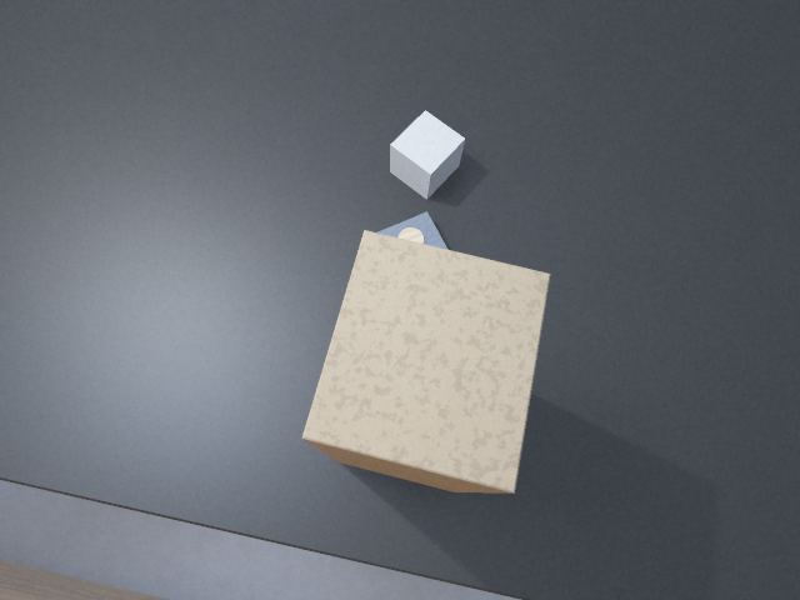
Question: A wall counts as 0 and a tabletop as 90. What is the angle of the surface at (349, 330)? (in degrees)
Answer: 90

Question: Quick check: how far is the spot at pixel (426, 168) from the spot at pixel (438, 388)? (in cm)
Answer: 28.7

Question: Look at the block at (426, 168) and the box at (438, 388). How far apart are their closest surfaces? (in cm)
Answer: 15.1

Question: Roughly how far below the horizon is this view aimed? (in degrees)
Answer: 70

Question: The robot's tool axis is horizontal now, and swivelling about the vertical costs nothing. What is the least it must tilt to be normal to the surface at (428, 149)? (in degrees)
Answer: 90

